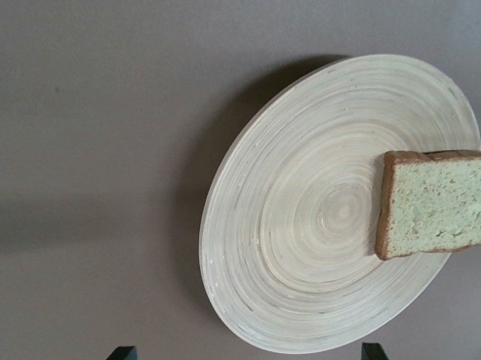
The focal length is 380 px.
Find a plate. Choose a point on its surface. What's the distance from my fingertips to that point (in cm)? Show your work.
Where the fingertips would meet: at (251, 352), depth ≈ 16.4 cm
Plate: at (297, 282), depth ≈ 38.8 cm
Ahead = object depth - fingertip depth = 38.8 - 16.4 = 22.4 cm
Right of the fingertips ≈ 3.3 cm
Down from the fingertips ≈ 1.3 cm
Total distance = √(ahead² + right² + down²) = √(22.4² + 3.3² + 1.3²) = 22.7 cm
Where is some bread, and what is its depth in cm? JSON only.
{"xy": [446, 200], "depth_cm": 38.0}
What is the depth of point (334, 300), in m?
0.42
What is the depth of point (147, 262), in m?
0.33
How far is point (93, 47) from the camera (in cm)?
24.4
